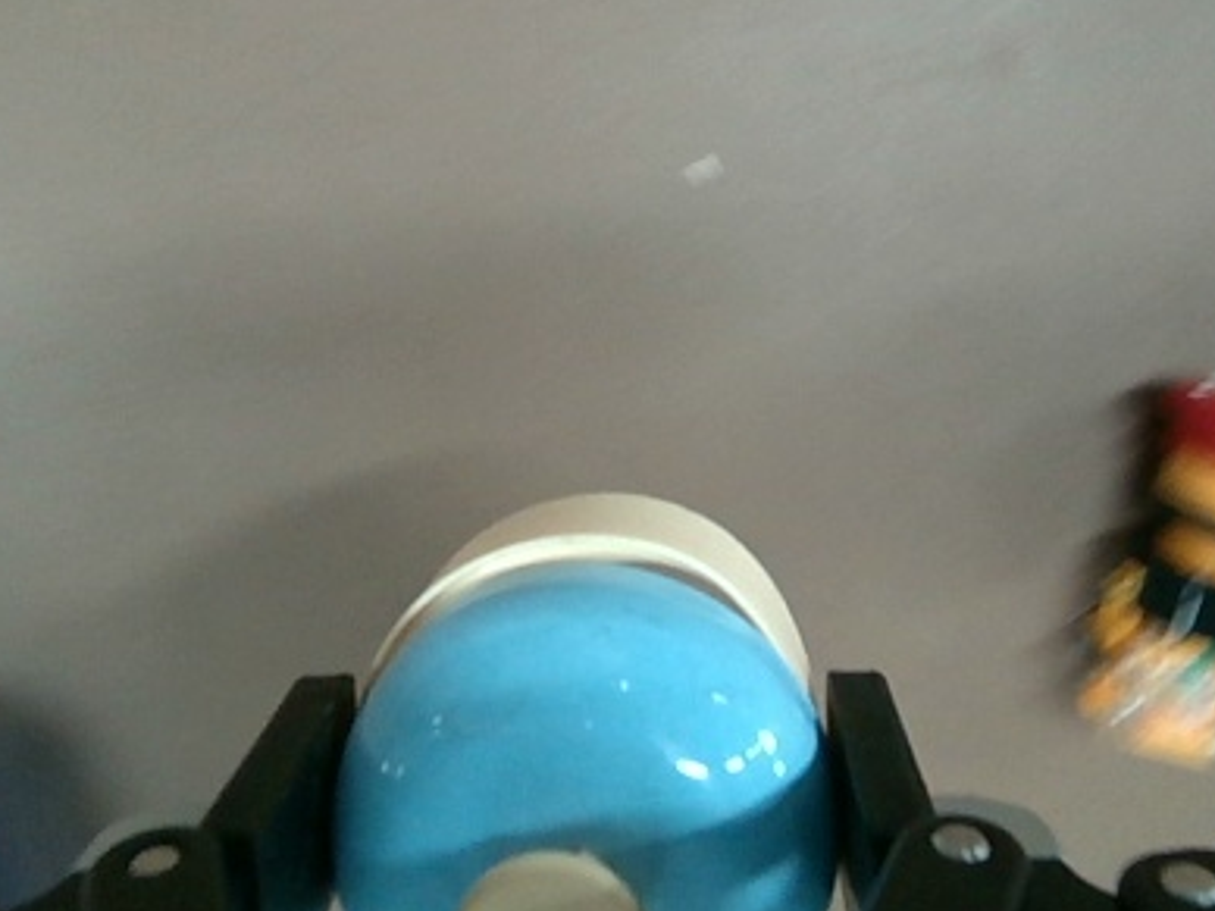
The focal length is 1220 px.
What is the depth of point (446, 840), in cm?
12.1
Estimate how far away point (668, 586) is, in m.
0.137
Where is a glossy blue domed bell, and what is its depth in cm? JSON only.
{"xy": [580, 793], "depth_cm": 11.9}
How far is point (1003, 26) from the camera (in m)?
0.271
